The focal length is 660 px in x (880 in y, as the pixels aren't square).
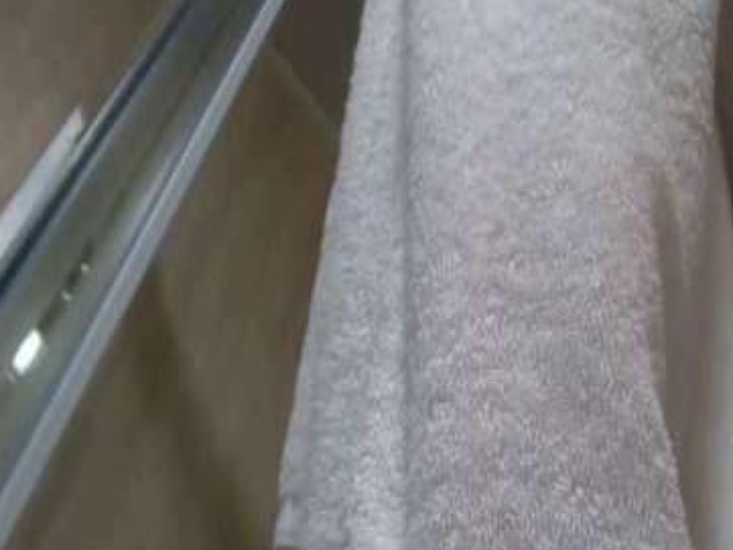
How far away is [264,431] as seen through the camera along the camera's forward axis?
36.35 inches

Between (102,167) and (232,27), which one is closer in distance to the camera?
(102,167)

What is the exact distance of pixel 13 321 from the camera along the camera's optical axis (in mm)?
339

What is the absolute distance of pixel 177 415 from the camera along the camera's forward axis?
851 mm

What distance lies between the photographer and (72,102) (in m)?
0.892

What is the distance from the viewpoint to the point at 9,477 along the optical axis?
10.88 inches

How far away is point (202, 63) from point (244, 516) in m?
0.535

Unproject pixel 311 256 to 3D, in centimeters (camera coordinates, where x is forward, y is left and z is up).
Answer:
(105.2, 7.9, 1.9)

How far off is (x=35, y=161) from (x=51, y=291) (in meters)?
0.545

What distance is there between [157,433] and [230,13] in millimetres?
462

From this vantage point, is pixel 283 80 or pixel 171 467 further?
pixel 283 80

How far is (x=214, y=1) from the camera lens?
51.1cm

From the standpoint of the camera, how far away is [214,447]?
2.850ft

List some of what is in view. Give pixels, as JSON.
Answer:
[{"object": "towel", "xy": [524, 272]}]

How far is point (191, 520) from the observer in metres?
0.822

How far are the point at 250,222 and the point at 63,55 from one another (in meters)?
0.266

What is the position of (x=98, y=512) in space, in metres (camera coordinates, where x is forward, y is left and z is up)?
(0.761, 0.287, -0.196)

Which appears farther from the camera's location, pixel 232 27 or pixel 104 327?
pixel 232 27
